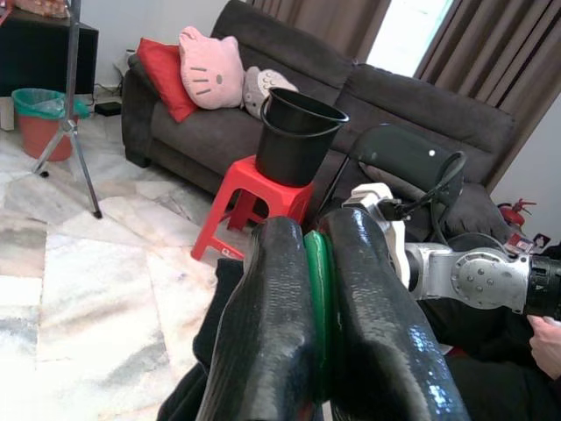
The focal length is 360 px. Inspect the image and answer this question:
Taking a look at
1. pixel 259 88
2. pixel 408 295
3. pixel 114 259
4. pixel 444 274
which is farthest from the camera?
pixel 259 88

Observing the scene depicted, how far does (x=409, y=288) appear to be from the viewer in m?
0.393

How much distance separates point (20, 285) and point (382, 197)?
3.647 ft

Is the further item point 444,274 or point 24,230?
point 24,230

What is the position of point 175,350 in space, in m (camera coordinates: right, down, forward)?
(-0.318, 0.408, 1.031)

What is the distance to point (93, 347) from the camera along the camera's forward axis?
3.115 ft

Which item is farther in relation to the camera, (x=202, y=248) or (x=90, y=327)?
(x=202, y=248)

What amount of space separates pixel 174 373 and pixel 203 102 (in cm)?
114.6

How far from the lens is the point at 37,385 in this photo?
83.5cm

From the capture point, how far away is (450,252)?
0.400 m

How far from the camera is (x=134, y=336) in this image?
1020mm

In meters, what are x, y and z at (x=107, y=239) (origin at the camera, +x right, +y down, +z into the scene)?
(-0.651, 0.108, 1.295)

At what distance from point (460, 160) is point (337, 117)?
0.950m

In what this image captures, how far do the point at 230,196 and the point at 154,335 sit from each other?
53.8cm

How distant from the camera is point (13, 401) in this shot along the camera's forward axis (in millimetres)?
796

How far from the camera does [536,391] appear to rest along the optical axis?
2.283 feet

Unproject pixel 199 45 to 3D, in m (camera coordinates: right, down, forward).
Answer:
(-0.386, -0.747, 1.594)

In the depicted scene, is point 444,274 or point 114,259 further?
point 114,259

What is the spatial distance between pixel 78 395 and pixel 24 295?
1.154ft

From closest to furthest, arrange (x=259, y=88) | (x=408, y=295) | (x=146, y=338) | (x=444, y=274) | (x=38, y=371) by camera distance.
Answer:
(x=408, y=295) < (x=444, y=274) < (x=38, y=371) < (x=146, y=338) < (x=259, y=88)

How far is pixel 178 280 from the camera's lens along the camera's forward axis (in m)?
1.265

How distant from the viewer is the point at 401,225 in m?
0.372

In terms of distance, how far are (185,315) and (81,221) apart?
0.560 meters
